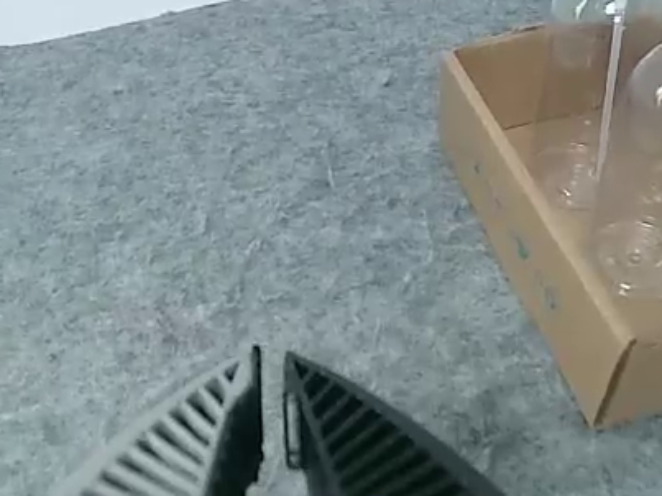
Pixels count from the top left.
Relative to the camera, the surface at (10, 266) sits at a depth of 35.0 centimetres.
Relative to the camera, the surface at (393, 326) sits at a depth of 30.3 centimetres.
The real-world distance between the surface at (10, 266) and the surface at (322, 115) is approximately 17.4 centimetres.
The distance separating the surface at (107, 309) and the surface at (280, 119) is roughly 14.1 centimetres.
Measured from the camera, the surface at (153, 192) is 37.3 centimetres away.
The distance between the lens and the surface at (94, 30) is 48.4 centimetres.
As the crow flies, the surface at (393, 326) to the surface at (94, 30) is 30.8 centimetres.
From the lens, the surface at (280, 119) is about 40.2 centimetres away.
